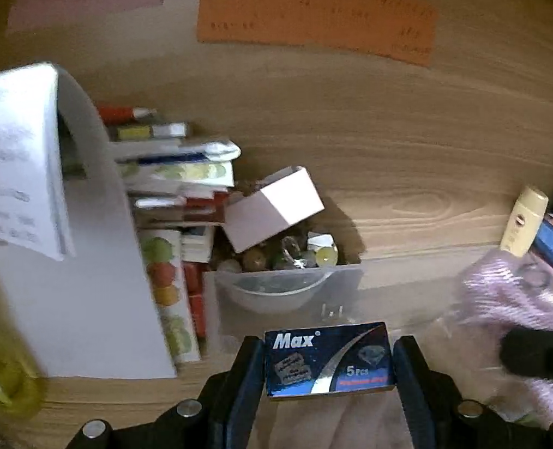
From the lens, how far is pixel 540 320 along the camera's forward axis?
0.122m

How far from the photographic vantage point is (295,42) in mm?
243

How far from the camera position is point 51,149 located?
0.290 feet

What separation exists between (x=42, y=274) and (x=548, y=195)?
1.853ft

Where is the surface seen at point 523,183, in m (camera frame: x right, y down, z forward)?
(0.315, -0.062, 0.347)

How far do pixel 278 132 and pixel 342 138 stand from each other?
5.8 cm

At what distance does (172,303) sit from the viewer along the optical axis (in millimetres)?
209

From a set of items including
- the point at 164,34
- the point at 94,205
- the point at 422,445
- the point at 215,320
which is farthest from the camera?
the point at 164,34

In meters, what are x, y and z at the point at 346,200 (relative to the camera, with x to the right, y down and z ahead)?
(0.068, -0.024, 0.324)

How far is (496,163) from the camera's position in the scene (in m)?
0.327

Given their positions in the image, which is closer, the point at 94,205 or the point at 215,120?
the point at 94,205

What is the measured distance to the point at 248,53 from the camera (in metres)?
0.243

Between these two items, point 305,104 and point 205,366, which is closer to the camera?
point 205,366

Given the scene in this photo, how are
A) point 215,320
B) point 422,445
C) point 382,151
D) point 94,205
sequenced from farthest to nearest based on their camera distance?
point 382,151 > point 215,320 > point 94,205 > point 422,445

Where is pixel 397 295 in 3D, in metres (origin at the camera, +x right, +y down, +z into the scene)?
(0.096, 0.056, 0.251)

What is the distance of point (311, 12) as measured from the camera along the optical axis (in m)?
0.231

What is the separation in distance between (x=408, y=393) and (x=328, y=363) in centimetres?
3.1

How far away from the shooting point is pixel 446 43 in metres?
0.253

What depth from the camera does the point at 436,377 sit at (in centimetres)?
8.1

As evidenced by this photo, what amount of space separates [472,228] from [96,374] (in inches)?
16.97

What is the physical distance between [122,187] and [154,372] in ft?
0.474

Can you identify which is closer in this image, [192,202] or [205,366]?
[192,202]

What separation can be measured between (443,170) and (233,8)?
26.1 centimetres
